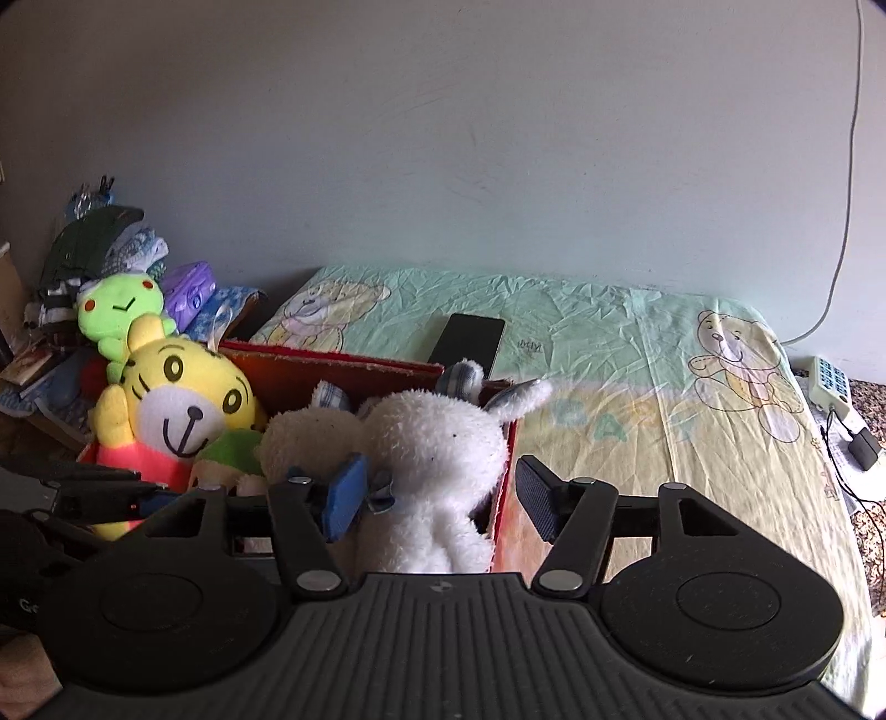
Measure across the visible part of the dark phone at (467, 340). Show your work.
Actual size ≈ 7.3 cm
Endpoints: (441, 334), (498, 349)
Apparent size = √((498 − 441)² + (349 − 334)²) = 59 px
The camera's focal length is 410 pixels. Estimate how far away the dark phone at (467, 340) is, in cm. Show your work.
Distance = focal length × actual size / apparent size = 410 × 7.3 / 59 = 50.7 cm
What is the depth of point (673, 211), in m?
0.524
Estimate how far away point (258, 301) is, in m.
0.696
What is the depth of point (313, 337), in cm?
53.5
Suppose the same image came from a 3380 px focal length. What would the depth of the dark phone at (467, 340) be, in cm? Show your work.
Distance = focal length × actual size / apparent size = 3380 × 7.3 / 59 = 418.2 cm
